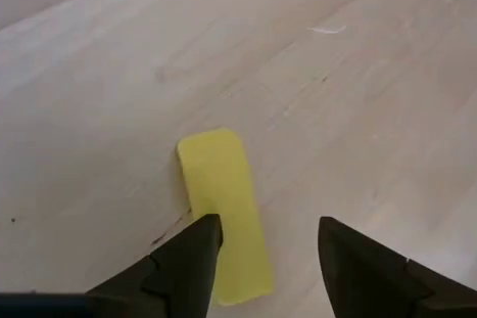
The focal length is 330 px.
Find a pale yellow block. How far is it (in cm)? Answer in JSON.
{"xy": [209, 151], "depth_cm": 10.5}
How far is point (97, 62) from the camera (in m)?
0.088
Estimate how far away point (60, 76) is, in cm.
8.5
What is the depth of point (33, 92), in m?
0.082
